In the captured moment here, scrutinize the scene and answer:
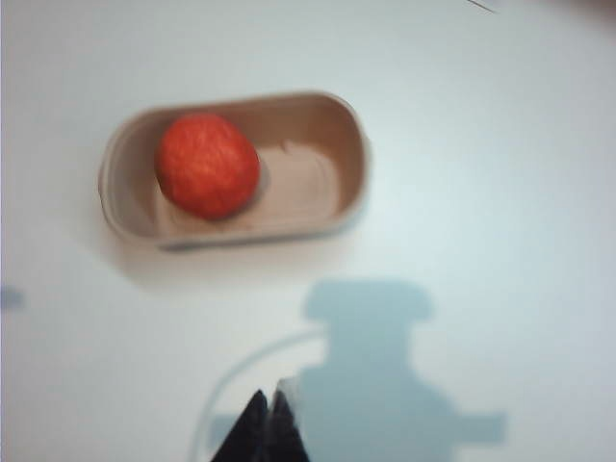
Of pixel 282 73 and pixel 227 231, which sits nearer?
pixel 227 231

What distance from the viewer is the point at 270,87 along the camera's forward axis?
39.2 cm

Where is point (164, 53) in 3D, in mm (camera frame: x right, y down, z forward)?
(-139, -164, 410)

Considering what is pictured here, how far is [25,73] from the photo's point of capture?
0.411 meters

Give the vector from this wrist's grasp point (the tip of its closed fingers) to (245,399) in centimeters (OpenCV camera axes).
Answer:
(-3.9, 8.4, 21.6)

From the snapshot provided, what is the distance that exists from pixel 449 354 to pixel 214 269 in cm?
18.6

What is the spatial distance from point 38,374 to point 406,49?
400mm

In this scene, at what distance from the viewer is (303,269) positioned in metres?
0.339

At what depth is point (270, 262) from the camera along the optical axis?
1.121 ft

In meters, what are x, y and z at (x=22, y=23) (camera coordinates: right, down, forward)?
(-0.288, -0.204, 0.432)

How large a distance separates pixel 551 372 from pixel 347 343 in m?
0.143

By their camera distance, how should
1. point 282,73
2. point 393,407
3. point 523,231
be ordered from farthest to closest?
1. point 282,73
2. point 523,231
3. point 393,407

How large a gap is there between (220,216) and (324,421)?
0.164m

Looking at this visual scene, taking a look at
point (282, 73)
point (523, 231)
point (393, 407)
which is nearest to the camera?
point (393, 407)

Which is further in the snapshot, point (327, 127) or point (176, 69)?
point (176, 69)

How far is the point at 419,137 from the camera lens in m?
0.369

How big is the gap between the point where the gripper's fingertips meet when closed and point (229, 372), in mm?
237

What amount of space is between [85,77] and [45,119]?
0.053 meters

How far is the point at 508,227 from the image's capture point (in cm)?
34.2

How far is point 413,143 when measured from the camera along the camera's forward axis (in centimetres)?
36.7

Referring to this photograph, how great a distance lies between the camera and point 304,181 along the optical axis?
0.359 meters

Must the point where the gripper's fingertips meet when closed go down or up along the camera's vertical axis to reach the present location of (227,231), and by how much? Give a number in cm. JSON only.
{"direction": "up", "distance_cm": 3.6}

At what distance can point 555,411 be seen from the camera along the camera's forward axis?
30.2cm

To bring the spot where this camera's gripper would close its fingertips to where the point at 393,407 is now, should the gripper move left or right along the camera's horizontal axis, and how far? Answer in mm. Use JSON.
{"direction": "right", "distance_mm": 64}

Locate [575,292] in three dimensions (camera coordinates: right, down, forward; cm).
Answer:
(19.3, 4.6, 32.5)

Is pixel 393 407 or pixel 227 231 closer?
pixel 393 407

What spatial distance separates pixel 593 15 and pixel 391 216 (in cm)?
27.2
